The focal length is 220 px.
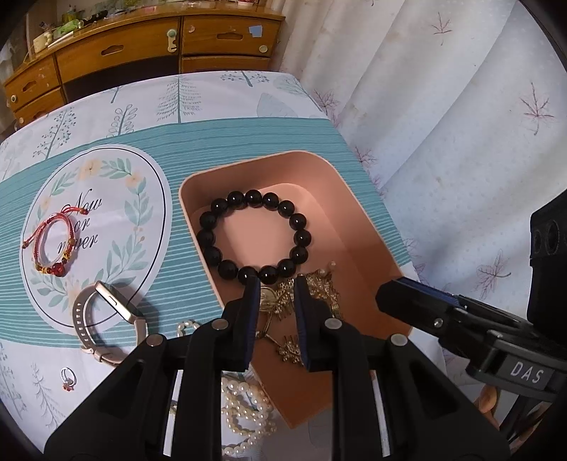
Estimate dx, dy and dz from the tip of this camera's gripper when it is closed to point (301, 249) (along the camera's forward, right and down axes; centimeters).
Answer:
(4.5, 2.0, -1.3)

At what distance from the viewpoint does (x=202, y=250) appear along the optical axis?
0.158 m

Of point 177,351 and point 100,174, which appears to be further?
point 100,174

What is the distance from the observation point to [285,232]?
19.4 cm

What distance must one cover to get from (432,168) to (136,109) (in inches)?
17.23

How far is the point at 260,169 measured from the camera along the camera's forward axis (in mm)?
181

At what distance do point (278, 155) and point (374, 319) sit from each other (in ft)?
0.559

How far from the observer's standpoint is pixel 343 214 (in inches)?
7.52

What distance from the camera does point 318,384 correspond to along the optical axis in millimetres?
136

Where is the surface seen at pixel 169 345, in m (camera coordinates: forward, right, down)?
(0.068, -0.043, 0.048)

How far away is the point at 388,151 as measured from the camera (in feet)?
1.252

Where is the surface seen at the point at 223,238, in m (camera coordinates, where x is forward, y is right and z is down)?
(0.177, -0.045, 0.013)

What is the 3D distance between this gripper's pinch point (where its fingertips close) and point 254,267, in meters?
0.045

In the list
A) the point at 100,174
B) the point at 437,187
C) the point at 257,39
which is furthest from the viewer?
the point at 257,39

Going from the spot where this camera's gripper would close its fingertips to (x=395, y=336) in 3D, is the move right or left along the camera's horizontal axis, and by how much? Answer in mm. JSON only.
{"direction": "right", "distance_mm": 45}

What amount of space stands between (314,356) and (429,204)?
1.054 ft

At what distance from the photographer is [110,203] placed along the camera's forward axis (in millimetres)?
163

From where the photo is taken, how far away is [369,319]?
0.173m

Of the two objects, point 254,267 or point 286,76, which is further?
point 286,76

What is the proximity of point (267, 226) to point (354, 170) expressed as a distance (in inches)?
5.81

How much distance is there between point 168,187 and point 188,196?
0.055 meters

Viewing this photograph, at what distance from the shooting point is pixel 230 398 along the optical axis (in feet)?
0.387

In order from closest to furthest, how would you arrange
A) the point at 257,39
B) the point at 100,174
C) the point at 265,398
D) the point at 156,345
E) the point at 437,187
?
the point at 156,345, the point at 265,398, the point at 100,174, the point at 437,187, the point at 257,39

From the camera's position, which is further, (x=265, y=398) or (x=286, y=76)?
(x=286, y=76)

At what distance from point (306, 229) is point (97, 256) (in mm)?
188

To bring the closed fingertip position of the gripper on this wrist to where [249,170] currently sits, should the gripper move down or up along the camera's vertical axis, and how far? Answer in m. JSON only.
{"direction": "up", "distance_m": 0.078}

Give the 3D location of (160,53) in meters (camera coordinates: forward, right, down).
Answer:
(0.493, -0.402, -0.581)
